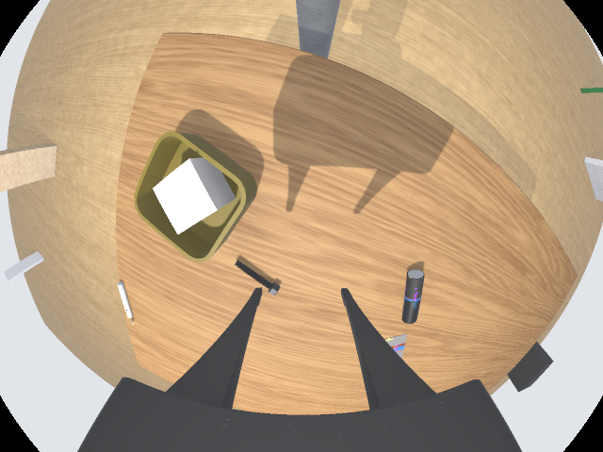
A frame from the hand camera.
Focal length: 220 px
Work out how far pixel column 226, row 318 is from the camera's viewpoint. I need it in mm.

256

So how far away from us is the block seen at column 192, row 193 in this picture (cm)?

15.3

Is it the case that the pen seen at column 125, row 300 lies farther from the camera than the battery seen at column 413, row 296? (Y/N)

Y

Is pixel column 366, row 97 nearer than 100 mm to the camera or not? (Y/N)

N

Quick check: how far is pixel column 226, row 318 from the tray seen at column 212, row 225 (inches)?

5.2

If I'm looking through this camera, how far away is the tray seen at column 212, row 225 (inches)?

8.3

